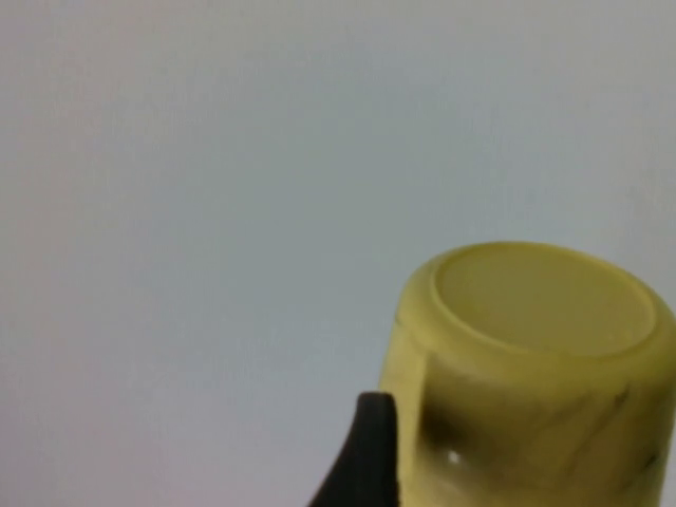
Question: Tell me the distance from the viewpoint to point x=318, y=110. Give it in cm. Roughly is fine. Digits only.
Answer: 36

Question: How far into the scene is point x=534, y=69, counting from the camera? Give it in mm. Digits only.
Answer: 329

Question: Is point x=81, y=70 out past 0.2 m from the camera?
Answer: yes

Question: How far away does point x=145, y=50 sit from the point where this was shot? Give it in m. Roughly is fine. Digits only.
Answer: 0.38

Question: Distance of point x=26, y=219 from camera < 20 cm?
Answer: no

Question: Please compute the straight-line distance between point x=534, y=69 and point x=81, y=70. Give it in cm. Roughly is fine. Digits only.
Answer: 26

